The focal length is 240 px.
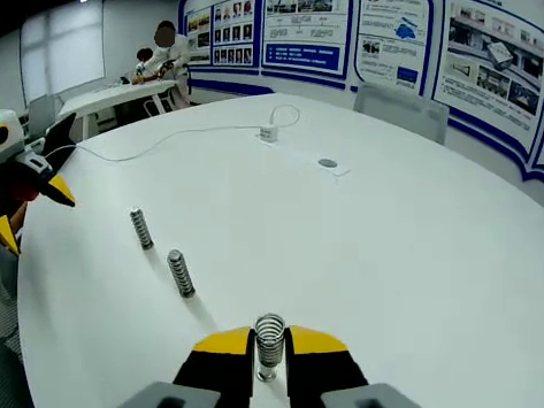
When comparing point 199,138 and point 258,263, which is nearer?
point 258,263

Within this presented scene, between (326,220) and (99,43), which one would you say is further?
(99,43)

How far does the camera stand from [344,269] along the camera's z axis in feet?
0.86

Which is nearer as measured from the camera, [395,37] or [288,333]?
[288,333]

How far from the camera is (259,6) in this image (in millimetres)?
2257

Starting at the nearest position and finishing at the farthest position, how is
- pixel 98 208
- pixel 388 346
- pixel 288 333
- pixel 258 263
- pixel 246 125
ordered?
1. pixel 288 333
2. pixel 388 346
3. pixel 258 263
4. pixel 98 208
5. pixel 246 125

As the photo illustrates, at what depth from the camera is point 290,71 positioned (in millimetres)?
2433

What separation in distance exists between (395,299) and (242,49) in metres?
3.41

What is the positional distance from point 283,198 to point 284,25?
8.803ft

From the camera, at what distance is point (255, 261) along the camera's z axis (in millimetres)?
268

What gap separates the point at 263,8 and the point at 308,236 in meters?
3.09

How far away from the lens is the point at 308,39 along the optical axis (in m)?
2.07

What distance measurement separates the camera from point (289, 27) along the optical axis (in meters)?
2.15

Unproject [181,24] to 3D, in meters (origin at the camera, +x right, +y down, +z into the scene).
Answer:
(-1.747, -3.513, 3.532)

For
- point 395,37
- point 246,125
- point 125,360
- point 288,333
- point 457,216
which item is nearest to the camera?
point 288,333

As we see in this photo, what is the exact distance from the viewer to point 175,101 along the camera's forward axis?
7.625 feet

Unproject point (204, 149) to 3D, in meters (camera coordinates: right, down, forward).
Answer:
(-0.153, -0.123, 0.525)

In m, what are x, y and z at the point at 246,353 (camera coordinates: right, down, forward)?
(-0.009, 0.053, 0.075)

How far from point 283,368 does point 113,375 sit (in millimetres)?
154

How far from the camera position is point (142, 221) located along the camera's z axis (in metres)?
0.25

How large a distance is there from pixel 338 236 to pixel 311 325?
0.14 metres

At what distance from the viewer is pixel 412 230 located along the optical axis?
0.33m

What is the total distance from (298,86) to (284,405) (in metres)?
2.76
